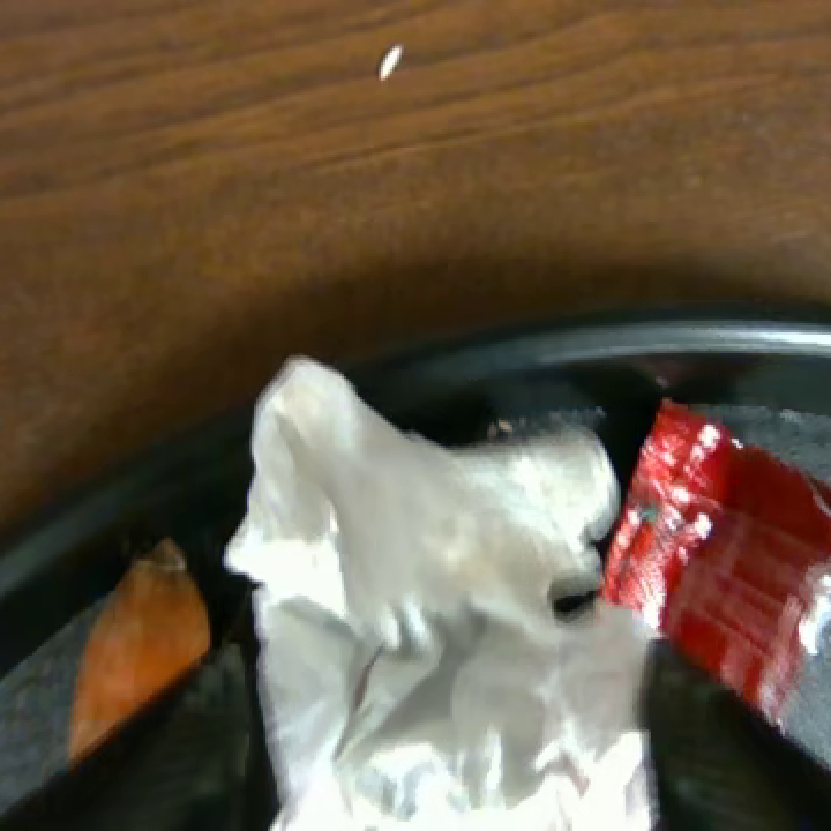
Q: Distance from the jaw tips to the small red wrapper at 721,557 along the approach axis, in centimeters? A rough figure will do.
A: 3 cm
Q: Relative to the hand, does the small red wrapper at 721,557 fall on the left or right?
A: right
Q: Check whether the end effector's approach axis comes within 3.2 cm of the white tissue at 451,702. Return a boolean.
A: true
